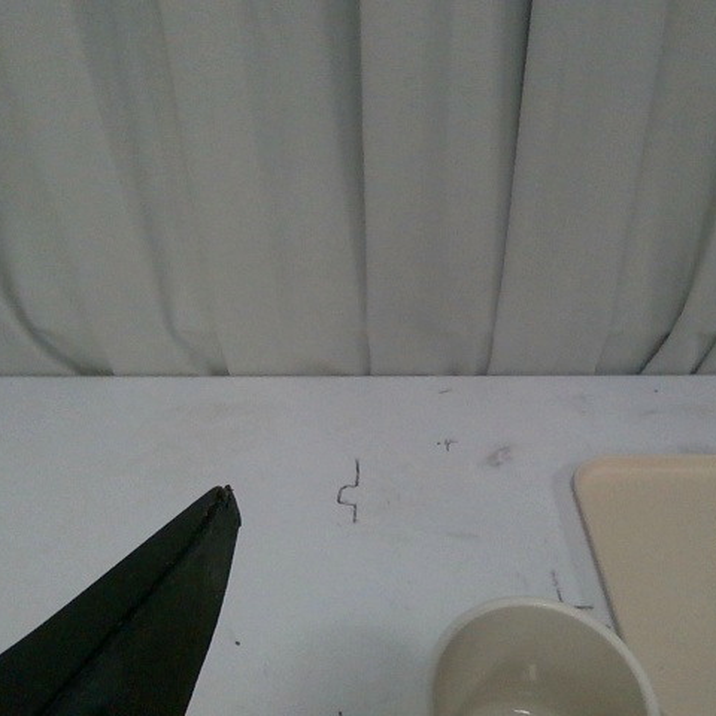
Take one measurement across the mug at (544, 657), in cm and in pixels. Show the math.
True size ≈ 8.7 cm
Opposite edges: (436, 657), (634, 657)
Size in the image = 634 - 436 = 198 px
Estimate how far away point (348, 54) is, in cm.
43.3
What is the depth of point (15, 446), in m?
0.518
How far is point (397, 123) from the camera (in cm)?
45.1
